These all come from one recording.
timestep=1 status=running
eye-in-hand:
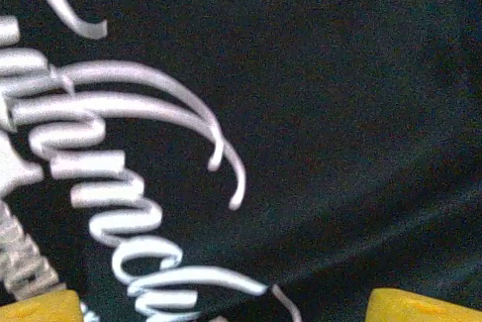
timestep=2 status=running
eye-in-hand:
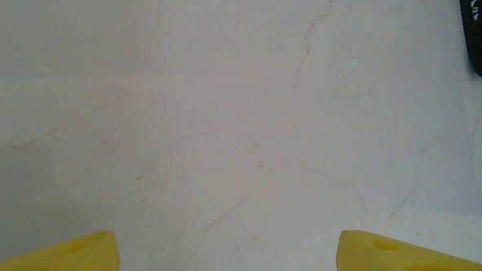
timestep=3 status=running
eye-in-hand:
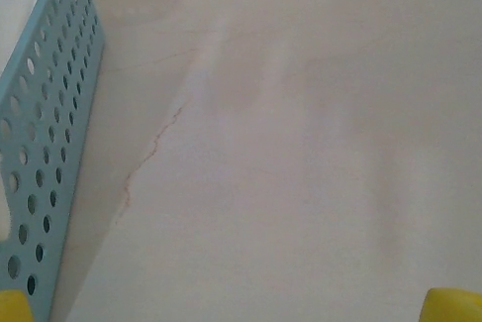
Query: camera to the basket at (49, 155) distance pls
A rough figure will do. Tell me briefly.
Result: It's roughly 19 centimetres from the lens.
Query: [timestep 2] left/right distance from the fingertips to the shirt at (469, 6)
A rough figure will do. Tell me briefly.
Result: Estimate: 28 centimetres right.
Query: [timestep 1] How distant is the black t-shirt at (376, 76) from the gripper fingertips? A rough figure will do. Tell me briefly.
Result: It measures 11 centimetres.
